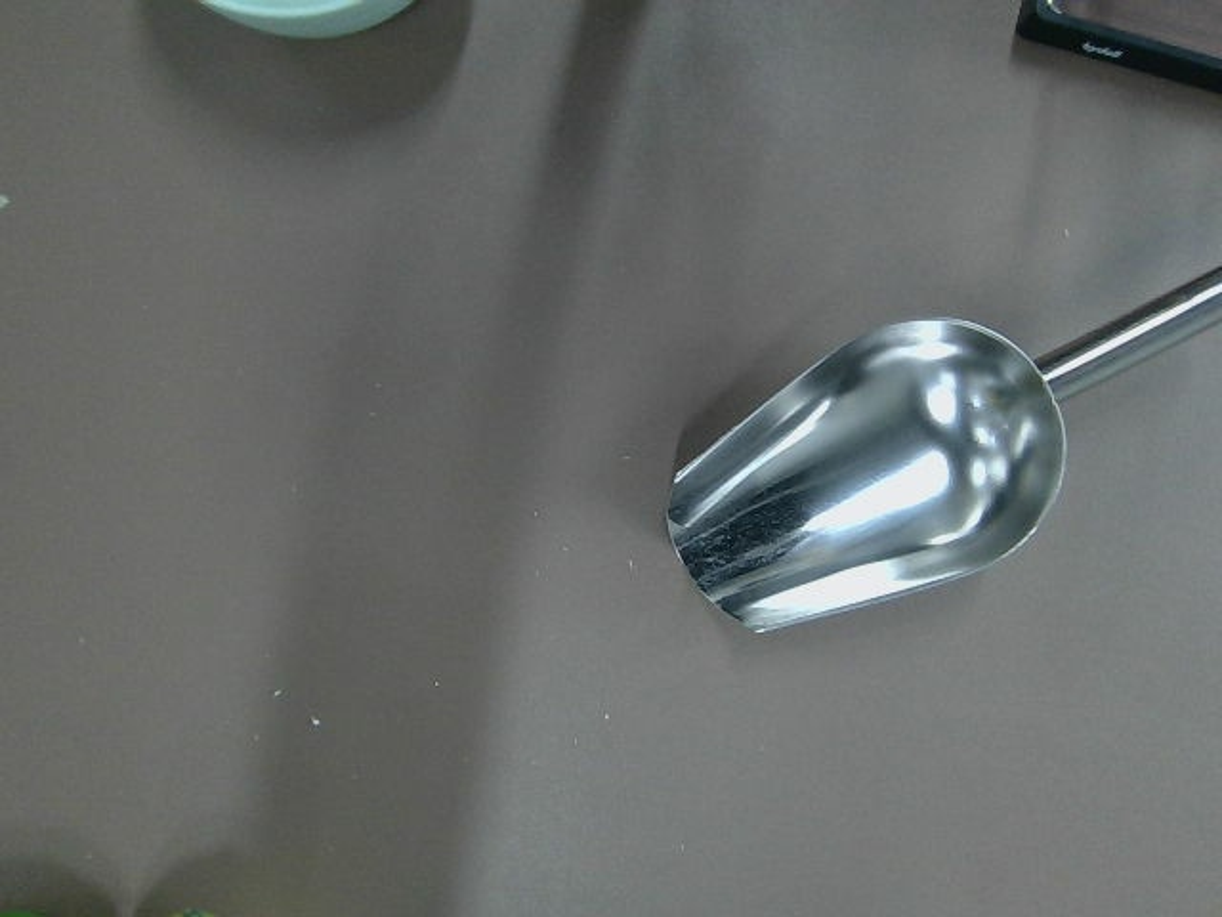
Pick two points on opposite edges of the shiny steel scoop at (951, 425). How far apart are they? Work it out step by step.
True span: about 9.4 cm
Opposite edges: (920, 322), (994, 561)
Span in the image = sqrt((994 - 920)^2 + (561 - 322)^2) = 250 px
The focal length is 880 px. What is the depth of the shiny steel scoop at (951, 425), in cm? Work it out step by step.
Distance = focal length * true span / span in the image = 880 * 9.4 / 250 = 33.1 cm
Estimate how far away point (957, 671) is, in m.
0.36
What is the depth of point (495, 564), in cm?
35.9
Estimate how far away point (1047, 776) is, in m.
0.36
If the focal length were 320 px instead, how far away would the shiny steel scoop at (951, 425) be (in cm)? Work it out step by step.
Distance = focal length * true span / span in the image = 320 * 9.4 / 250 = 12.0 cm
